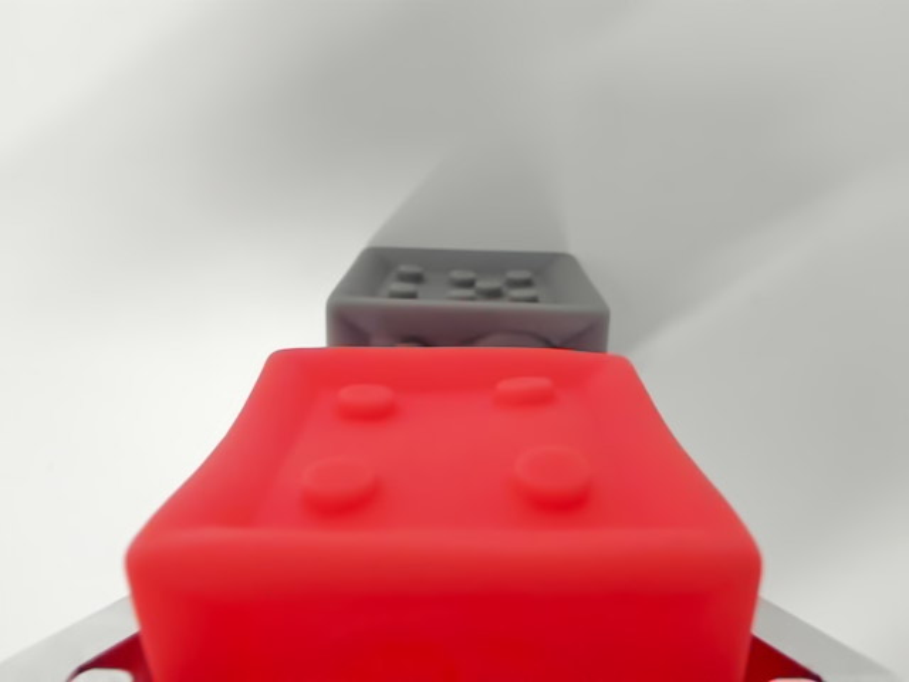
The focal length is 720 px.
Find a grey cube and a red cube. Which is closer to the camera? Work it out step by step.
Grey cube: at (399, 297), depth ≈ 14.7 cm
Red cube: at (408, 515), depth ≈ 6.6 cm
Depths: 6.6 < 14.7
Answer: red cube
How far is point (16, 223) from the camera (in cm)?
18.1
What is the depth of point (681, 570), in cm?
6.4
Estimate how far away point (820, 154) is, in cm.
17.5
